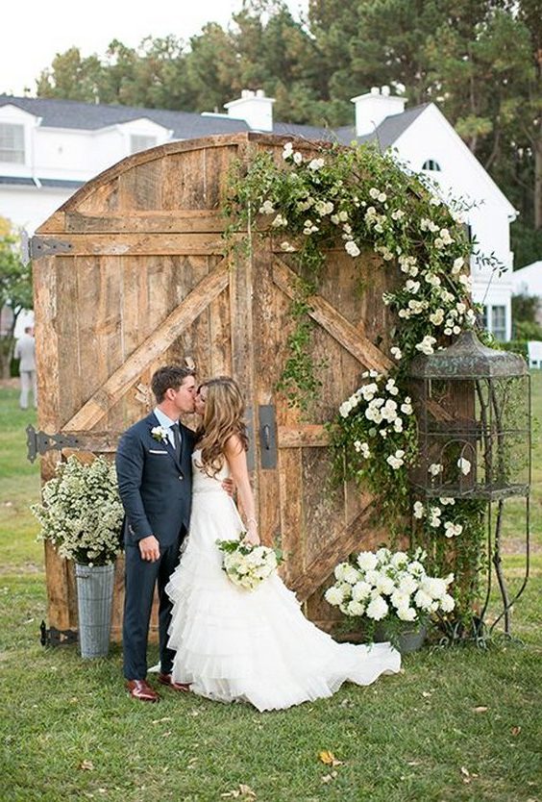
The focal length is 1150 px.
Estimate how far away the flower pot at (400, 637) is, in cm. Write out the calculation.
Edges: (373, 637), (425, 640)
True span ≈ 31.7 cm
Span in the image = √((425 - 373)² + (640 - 637)²) = 52 px
Depth = focal length × true span / span in the image = 1150 × 31.7 / 52 = 701.1 cm
